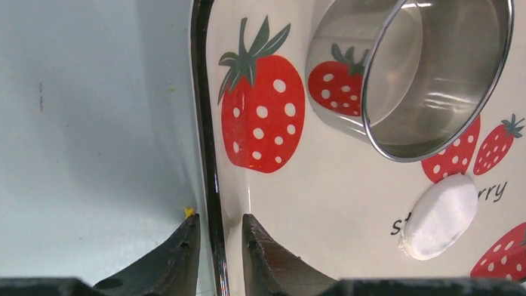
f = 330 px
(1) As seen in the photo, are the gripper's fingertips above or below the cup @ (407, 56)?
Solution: below
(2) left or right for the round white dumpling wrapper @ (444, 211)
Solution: right
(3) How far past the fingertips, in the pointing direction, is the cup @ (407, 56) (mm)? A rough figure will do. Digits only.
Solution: 58
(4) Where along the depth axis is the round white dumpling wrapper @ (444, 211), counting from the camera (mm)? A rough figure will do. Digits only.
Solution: 212
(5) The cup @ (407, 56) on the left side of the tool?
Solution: no
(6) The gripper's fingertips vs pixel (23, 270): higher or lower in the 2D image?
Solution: higher
